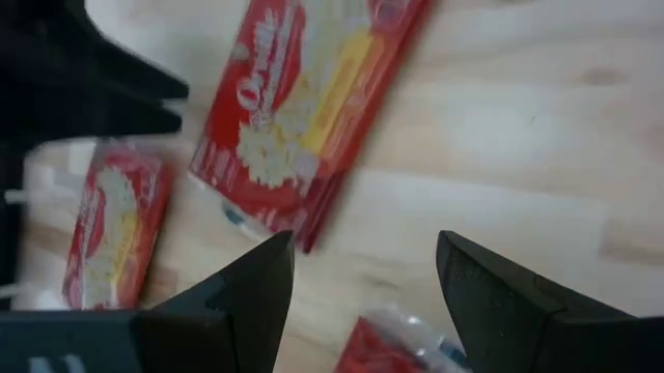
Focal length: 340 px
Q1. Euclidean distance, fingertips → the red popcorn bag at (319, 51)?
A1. 3.6 in.

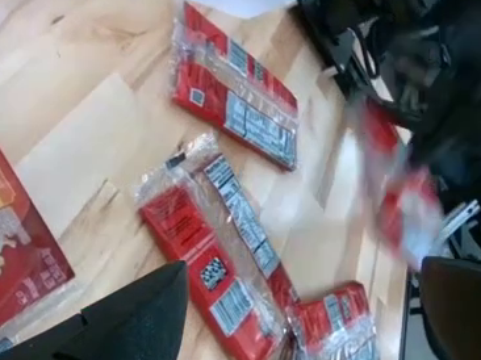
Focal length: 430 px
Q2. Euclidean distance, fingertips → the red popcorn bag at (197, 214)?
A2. 9.1 in.

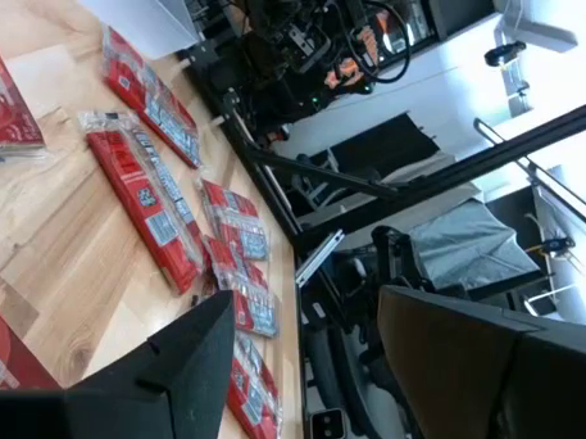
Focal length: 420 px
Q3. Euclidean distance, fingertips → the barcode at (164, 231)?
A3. 12.0 in.

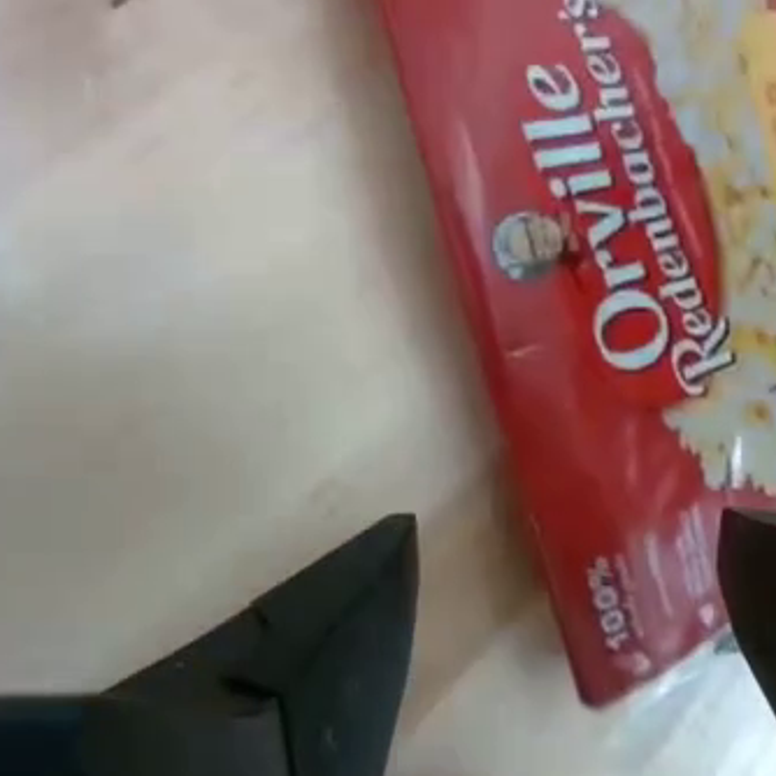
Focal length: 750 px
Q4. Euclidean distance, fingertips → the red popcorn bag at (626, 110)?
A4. 3.2 in.

